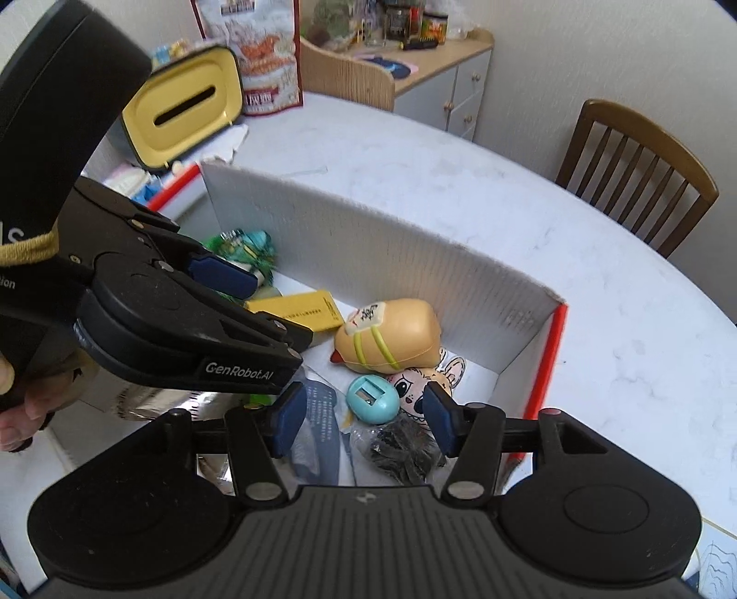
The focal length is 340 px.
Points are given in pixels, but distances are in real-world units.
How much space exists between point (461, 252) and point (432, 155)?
28.2 centimetres

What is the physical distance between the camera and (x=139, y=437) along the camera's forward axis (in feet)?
0.222

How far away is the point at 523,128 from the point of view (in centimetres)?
90.2

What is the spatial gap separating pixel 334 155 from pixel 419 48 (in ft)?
1.534

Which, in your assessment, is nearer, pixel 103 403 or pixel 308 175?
pixel 103 403

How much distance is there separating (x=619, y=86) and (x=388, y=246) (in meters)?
0.966

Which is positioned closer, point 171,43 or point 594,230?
point 594,230

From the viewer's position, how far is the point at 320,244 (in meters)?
0.246

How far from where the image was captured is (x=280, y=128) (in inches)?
17.68

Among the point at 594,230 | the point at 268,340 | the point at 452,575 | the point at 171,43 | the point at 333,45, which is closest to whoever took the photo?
the point at 452,575

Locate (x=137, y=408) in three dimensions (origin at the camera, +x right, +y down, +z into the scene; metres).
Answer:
(-0.150, 0.068, 0.184)

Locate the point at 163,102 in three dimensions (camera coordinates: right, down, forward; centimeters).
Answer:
(-25.3, -25.6, 32.3)

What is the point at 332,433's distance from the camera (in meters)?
0.190

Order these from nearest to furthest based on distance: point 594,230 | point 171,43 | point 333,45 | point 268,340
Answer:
point 268,340
point 594,230
point 171,43
point 333,45

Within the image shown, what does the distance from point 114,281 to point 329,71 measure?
557 millimetres

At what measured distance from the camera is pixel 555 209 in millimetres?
368

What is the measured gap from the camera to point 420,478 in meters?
0.187

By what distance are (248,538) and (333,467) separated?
0.443 ft

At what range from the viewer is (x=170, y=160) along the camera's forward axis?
0.383 meters

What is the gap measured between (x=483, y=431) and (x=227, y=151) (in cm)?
46.2

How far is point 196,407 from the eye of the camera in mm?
197

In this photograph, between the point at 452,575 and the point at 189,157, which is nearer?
the point at 452,575

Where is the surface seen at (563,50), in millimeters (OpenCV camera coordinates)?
(546, -702, 629)
